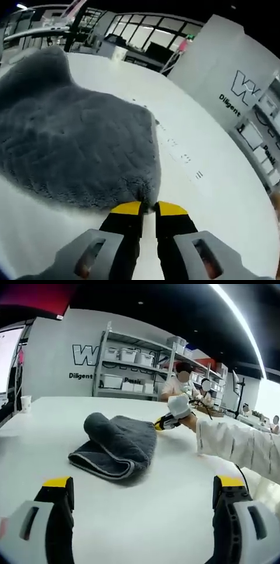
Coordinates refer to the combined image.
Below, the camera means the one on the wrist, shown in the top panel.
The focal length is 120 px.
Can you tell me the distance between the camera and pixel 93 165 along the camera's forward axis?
0.112 meters

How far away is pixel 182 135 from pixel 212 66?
7.955 ft

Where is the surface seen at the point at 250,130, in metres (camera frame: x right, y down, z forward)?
(1.659, -0.168, 1.304)

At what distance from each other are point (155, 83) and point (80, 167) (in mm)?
552

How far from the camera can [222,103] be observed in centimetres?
181.5

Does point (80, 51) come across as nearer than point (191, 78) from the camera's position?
No

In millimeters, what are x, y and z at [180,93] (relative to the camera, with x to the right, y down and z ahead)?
(236, -275, 664)

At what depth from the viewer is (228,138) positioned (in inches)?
22.39

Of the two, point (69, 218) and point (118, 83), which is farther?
point (118, 83)

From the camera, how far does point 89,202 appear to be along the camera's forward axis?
0.315 ft

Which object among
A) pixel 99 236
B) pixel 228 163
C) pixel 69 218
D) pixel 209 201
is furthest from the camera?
pixel 228 163

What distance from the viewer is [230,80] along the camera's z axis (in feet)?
5.281

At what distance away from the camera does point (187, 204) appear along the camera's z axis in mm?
159

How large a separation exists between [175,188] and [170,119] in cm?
20.9

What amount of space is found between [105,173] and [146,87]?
15.71 inches

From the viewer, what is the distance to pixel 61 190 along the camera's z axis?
3.44 inches

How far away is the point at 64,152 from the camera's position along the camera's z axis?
0.342 feet
